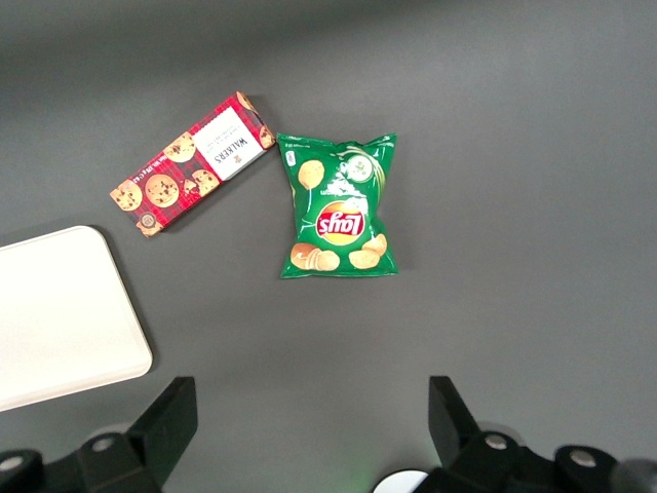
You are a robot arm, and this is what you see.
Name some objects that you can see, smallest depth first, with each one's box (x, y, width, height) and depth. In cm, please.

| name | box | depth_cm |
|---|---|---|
| red cookie box | [110, 91, 165, 146] | 50.1 |
| green chip bag | [278, 135, 120, 143] | 50.6 |

